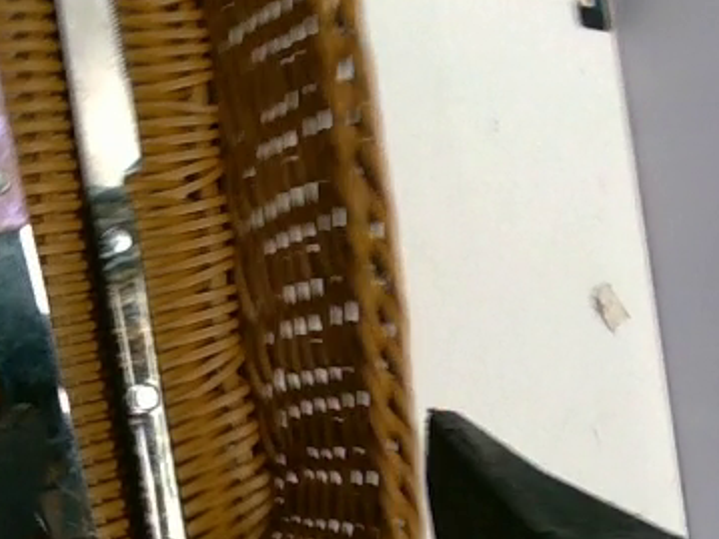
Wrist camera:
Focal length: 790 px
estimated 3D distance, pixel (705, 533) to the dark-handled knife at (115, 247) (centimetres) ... 39.3
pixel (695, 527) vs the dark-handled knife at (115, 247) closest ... dark-handled knife at (115, 247)
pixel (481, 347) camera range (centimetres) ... 36.0
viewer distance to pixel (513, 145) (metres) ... 0.398
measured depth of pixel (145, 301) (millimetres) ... 229
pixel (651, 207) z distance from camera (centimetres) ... 47.6
